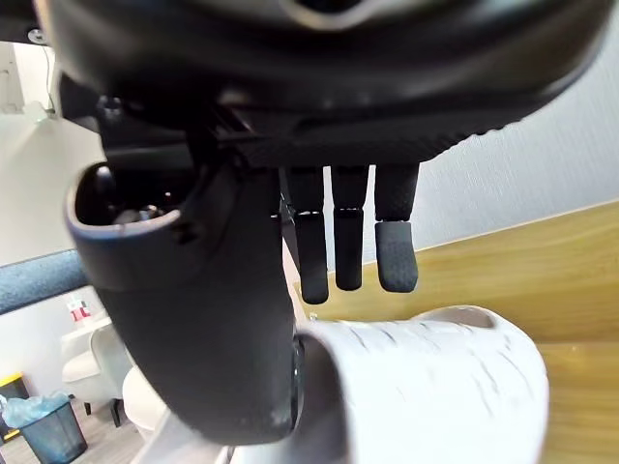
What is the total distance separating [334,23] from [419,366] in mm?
89

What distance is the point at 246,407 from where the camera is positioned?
6.9 cm

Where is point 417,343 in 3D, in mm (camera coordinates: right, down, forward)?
(33, 35, 94)

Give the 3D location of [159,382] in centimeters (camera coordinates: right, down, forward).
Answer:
(-3.3, 3.1, 6.2)

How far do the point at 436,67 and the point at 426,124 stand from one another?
1.3 centimetres

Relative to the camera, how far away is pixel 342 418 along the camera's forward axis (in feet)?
0.339

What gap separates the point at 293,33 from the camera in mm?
38

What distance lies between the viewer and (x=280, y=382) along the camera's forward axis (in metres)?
0.074

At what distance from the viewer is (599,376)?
122 millimetres

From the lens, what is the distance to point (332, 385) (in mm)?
101

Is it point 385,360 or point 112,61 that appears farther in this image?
point 385,360

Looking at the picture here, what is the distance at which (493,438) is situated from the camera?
0.093m

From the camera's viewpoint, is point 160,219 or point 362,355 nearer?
point 160,219

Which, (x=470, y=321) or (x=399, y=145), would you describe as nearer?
(x=399, y=145)

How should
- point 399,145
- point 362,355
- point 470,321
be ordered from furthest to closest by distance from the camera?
point 470,321 → point 362,355 → point 399,145

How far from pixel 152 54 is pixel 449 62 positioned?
0.140ft

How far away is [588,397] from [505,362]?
0.055 meters

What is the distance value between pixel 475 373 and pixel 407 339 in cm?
2.4

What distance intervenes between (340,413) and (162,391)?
65 mm

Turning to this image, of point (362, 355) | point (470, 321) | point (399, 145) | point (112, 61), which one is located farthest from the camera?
point (470, 321)

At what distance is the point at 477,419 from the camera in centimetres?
9.1

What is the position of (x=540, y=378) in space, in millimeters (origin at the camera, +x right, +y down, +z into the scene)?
(84, 53, 108)

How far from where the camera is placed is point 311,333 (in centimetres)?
9.5
